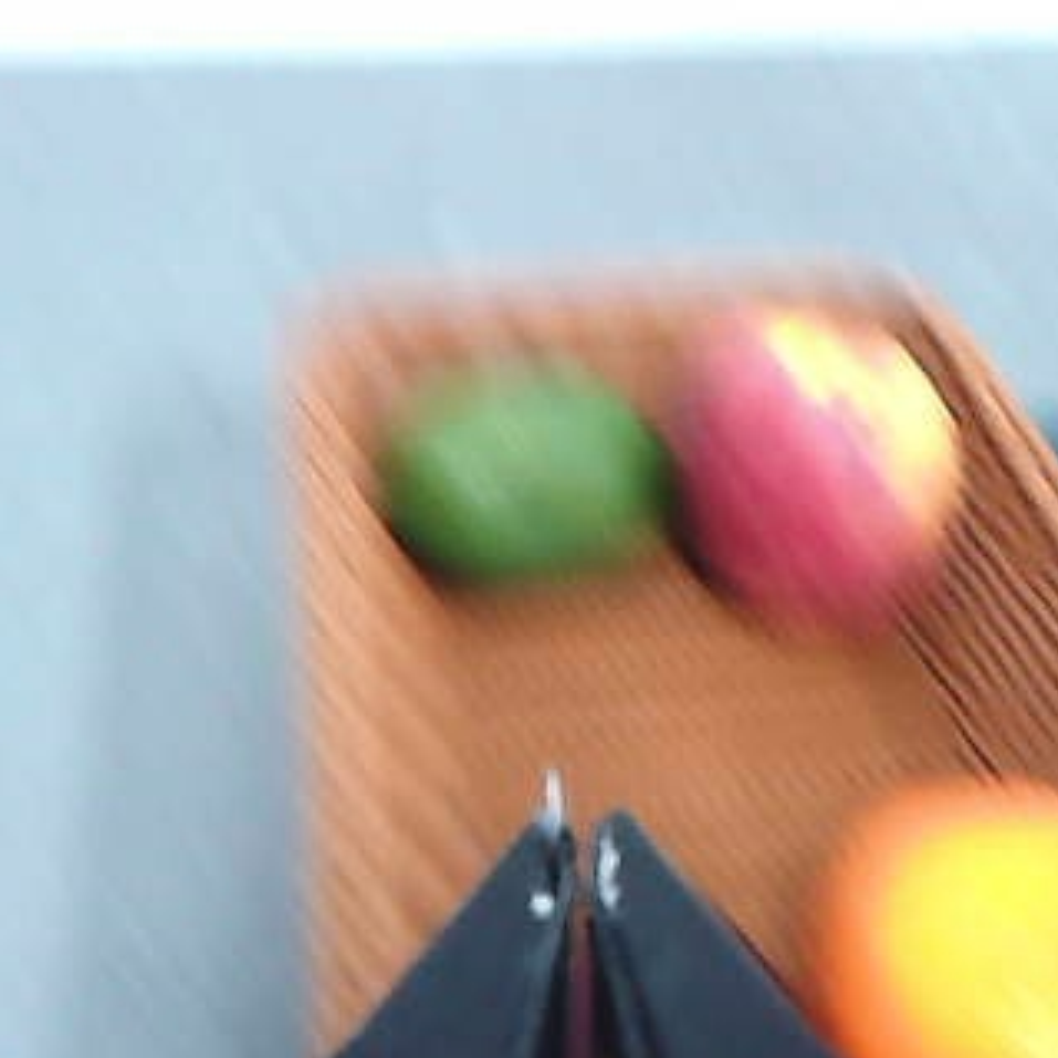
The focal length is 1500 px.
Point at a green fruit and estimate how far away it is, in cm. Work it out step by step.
Position in the image: (519, 469)
Opposite edges: (383, 485), (663, 457)
Apparent span = sqrt((663 - 383)^2 + (485 - 457)^2) = 281 px
Actual span: about 7.6 cm
Depth = focal length * actual span / apparent span = 1500 * 7.6 / 281 = 40.6 cm
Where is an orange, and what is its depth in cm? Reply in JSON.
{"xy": [1026, 983], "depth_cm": 26.8}
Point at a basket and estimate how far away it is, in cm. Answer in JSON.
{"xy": [744, 737], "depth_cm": 38.6}
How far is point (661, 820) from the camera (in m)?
0.365
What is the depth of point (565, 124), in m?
0.679
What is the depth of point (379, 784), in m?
0.308
